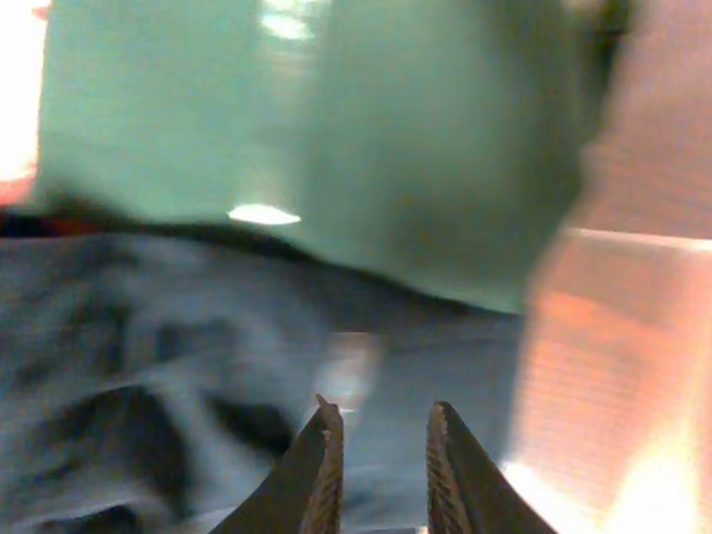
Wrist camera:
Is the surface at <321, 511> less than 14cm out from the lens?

yep

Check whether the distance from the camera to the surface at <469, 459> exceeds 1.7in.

yep

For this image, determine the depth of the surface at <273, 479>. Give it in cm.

approximately 6.5cm

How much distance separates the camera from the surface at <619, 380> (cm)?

approximately 20.1cm

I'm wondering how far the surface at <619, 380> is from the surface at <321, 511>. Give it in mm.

approximately 177mm

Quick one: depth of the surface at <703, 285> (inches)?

approximately 7.7in

